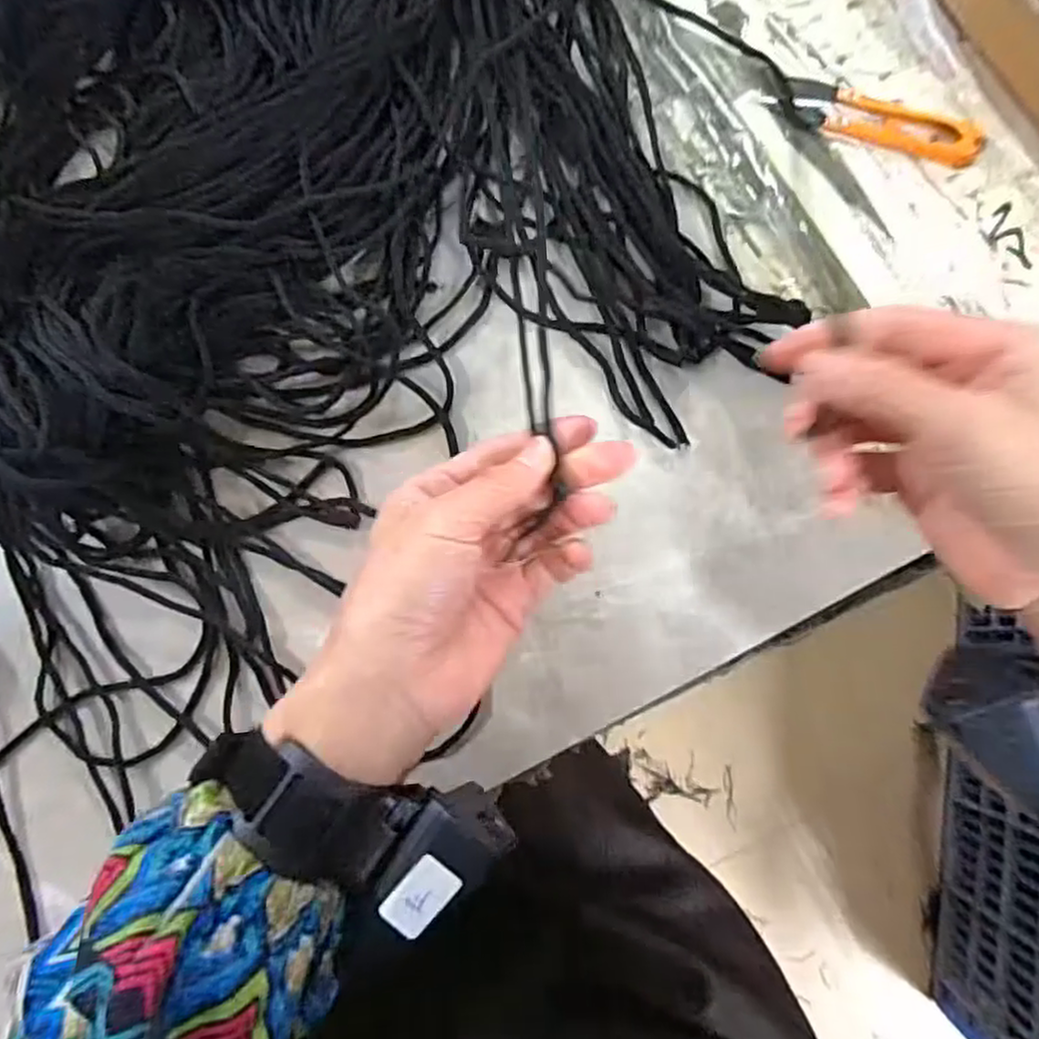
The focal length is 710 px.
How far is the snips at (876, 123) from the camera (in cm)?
33.3
